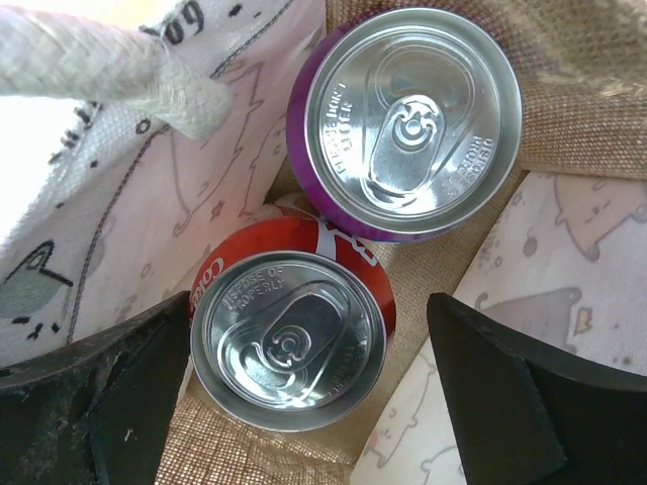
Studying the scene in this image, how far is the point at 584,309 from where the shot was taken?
13.9 centimetres

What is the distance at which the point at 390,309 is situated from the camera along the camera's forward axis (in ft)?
0.383

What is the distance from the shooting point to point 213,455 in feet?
0.612

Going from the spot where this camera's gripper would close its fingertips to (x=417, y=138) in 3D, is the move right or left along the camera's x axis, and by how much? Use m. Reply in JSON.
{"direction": "right", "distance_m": 0.027}

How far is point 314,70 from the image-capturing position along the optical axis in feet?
0.309

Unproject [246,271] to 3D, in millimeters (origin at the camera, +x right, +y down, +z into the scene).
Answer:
(-21, 7, 106)

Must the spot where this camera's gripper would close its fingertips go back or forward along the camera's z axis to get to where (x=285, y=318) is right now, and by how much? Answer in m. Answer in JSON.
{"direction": "back", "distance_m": 0.043}

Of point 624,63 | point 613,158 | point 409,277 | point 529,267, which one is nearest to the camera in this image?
point 624,63

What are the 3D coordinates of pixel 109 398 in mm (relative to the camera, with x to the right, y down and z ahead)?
(-47, 33, 86)

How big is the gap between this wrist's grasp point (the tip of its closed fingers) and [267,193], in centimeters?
7.4

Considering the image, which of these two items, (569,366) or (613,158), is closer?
(569,366)

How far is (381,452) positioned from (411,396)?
3.3 cm

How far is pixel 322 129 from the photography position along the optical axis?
0.321 ft

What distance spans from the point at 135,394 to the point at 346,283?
0.197 feet

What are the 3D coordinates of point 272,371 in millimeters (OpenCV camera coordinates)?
(-14, 34, 109)

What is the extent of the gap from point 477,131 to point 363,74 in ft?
0.103

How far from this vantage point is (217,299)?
107 mm

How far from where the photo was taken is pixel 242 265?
0.106 metres

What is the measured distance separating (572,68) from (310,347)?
9.0 centimetres

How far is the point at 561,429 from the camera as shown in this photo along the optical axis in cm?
6.8

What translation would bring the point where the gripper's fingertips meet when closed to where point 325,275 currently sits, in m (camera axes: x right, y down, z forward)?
(0.004, -0.012, -0.044)

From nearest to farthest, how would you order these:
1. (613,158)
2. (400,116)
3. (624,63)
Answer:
(624,63), (400,116), (613,158)

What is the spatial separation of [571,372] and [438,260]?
0.146m

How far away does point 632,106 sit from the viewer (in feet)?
0.284

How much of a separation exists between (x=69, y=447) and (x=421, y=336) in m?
0.189

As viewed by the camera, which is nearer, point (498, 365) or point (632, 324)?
point (498, 365)
